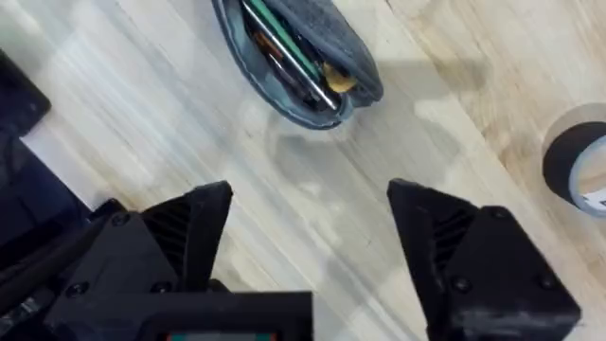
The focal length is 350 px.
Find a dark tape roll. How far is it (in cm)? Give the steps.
Position in the image: (575, 145)
Edge pixels: (574, 126), (574, 205)
Size in pixels = 205 - 126 = 79 px
True size ≈ 8.5 cm
Depth = focal length × true size / size in pixels = 350 × 8.5 / 79 = 37.7 cm
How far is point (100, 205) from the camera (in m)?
0.456
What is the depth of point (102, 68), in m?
0.406
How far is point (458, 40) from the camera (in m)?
0.364
